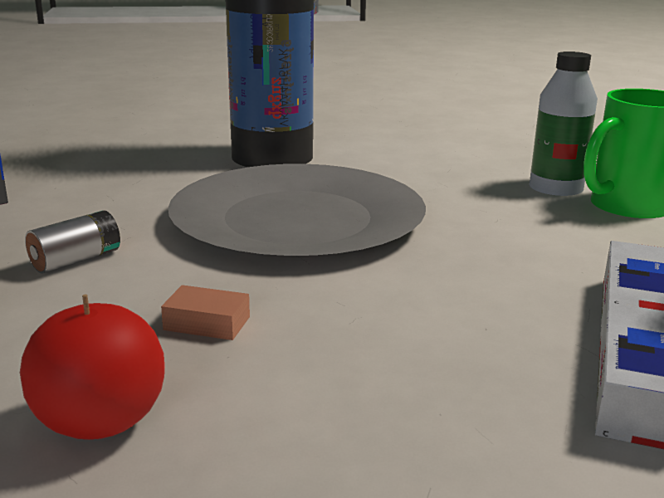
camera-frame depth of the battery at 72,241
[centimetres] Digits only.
58.1
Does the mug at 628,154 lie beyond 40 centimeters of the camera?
Yes.
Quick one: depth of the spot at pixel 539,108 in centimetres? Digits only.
74.5
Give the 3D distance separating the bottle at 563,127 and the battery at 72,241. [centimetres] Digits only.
44.4
